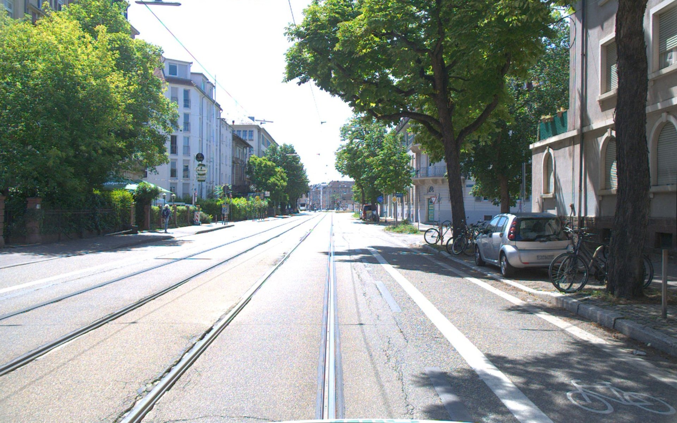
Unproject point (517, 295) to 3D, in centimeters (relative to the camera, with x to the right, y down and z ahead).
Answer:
(309, 149, 1014)

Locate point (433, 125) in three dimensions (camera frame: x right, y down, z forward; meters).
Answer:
(3.51, -3.09, 22.25)

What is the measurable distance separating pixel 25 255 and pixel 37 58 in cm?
793

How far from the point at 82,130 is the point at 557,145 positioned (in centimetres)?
1934

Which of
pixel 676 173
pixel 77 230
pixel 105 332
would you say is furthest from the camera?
pixel 77 230

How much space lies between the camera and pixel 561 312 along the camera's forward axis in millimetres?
8614

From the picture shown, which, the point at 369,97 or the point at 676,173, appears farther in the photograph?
the point at 369,97

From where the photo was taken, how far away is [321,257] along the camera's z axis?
55.5 feet

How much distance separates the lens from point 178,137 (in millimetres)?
67860

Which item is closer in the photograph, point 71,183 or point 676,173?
point 676,173

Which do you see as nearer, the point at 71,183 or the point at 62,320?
the point at 62,320

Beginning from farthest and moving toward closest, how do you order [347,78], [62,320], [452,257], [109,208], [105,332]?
1. [109,208]
2. [347,78]
3. [452,257]
4. [62,320]
5. [105,332]

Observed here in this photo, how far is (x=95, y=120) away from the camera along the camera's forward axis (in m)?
23.8

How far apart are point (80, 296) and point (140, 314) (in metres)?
2.11

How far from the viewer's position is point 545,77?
3498 cm

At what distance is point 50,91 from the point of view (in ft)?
74.1

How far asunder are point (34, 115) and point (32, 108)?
3117 millimetres

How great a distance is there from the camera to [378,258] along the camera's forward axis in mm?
16734

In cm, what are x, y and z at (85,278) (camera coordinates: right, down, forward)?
(-519, 135, 1145)

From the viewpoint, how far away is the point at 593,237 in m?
10.3

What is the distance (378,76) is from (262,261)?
956 centimetres

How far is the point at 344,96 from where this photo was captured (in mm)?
27748

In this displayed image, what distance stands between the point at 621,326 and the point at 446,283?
418 centimetres
